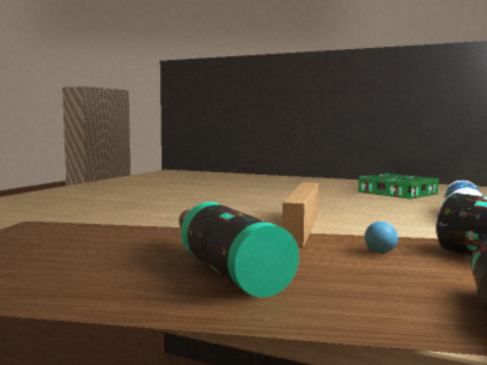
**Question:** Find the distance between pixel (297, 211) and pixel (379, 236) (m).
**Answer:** 0.105

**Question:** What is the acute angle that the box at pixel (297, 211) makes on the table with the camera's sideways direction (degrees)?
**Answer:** 77

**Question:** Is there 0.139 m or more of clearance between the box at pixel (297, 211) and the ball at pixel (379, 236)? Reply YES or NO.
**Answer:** NO

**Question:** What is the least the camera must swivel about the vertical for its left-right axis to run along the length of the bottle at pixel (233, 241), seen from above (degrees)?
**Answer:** 63

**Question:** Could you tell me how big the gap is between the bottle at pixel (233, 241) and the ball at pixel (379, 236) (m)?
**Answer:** 0.151

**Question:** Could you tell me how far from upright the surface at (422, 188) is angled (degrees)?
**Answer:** 1

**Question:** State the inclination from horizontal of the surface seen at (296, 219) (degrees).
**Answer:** 90

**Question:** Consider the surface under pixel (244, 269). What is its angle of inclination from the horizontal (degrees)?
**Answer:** 90

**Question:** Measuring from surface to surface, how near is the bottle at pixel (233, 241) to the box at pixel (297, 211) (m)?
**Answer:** 0.076

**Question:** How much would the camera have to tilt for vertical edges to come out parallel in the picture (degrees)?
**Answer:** 7

